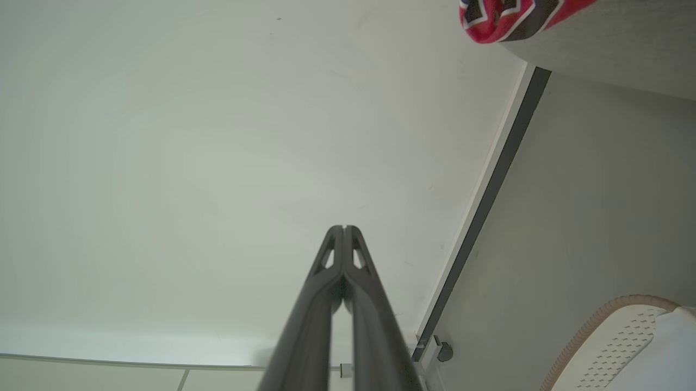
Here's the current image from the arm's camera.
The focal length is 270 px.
| farther from camera (the spot at column 609, row 359 vs the clothing seen at column 506, row 19) | spot at column 609, row 359 |
| camera-to-seat seen at column 626, row 49 distance (centimetres) | 17.8 |
| the spot at column 372, row 133 depth estimate (centimetres) | 62.1 |
| point-to-point distance the spot at column 601, row 219–the seat seen at column 626, row 49 (centimetres) | 39.4 |
| the spot at column 206, row 352 depth estimate (centimetres) | 105.1 |
| the spot at column 601, row 219 depth (from camera) (centimetres) | 45.4 |
| the spot at column 632, row 370 depth from viewpoint (centimetres) | 34.3 |
| closest between the spot at column 73, row 30 and the spot at column 174, row 182 | spot at column 73, row 30 |
